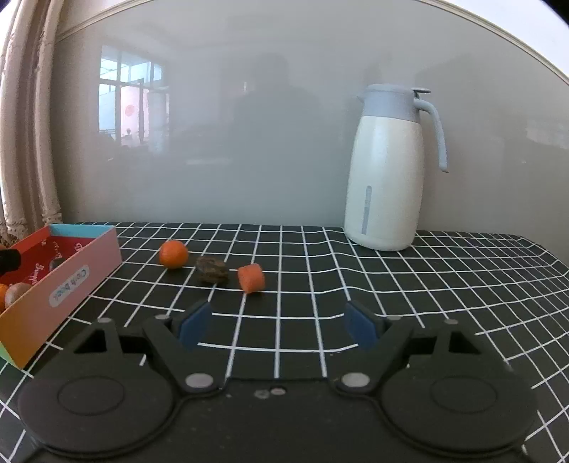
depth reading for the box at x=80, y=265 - 25cm
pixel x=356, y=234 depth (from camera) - 42cm
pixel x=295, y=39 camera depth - 39cm
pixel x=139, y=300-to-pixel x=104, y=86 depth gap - 16cm
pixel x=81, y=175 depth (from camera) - 50cm
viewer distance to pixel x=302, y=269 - 35cm
